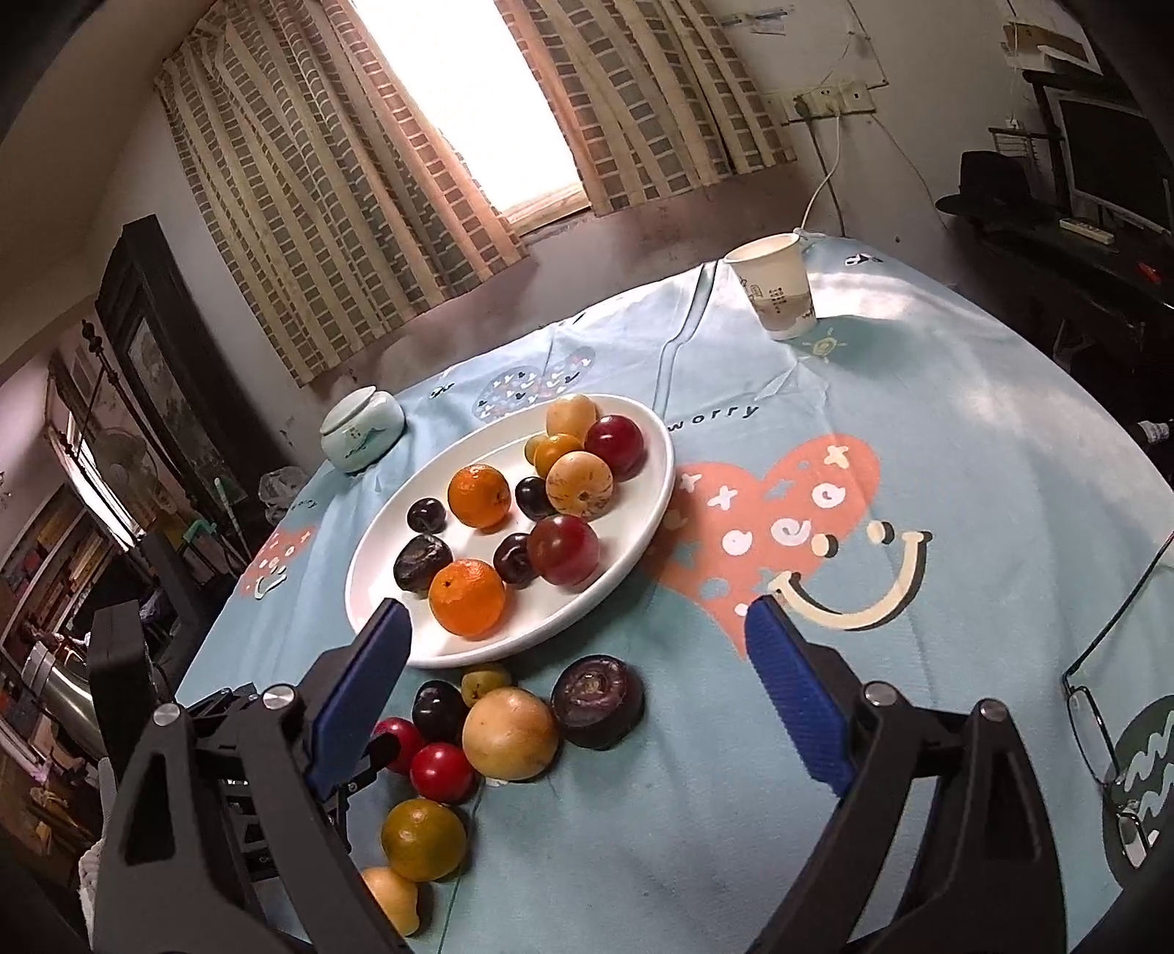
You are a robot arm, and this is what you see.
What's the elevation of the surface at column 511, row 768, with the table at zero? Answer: 0.019 m
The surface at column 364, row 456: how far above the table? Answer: 0.023 m
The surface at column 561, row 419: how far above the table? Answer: 0.033 m
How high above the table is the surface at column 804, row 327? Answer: 0.000 m
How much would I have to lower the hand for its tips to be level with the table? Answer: 0.086 m
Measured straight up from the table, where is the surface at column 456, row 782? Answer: 0.018 m
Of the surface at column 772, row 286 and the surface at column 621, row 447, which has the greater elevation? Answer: the surface at column 772, row 286
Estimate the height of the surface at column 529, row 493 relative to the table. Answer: 0.029 m
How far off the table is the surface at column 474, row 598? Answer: 0.035 m
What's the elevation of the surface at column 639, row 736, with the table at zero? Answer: 0.000 m
